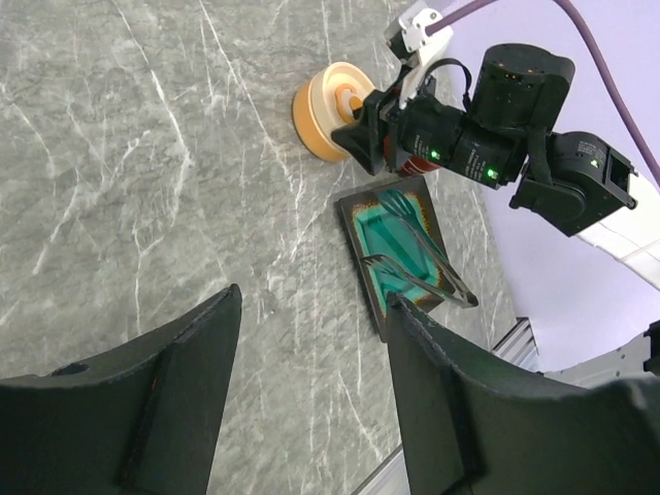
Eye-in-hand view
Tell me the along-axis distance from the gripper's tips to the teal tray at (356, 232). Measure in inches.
about 11.4 in
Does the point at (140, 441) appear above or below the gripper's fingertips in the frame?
below
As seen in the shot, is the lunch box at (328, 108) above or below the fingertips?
above
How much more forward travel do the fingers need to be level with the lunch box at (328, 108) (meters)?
about 0.361 m
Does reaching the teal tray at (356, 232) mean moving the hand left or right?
right
